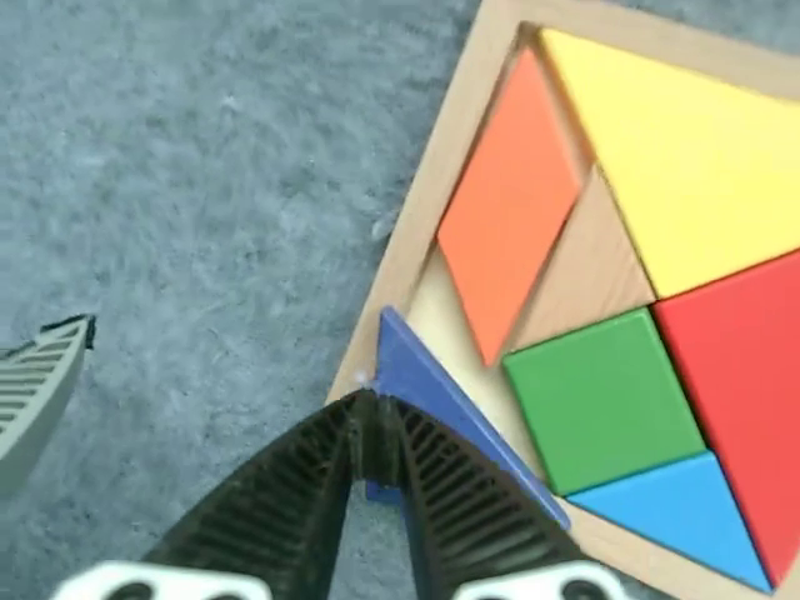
**Question:** To tow the light blue triangle closer to the centre of the photo, which side of it should the rope be tied to, left or right?
**Answer:** left

**Question:** Taking x to grow rightward, would the offset dx = x_object - x_centre for the light blue triangle be negative or positive?
**Answer:** positive

**Question:** If the image centre were the origin and the x-axis pointed right, would the green square's x value be positive or negative?
**Answer:** positive

**Question:** In photo terms, if a rope tied to the green square is pulled rightwards, does the green square move toward the centre or away from the centre?
**Answer:** away from the centre

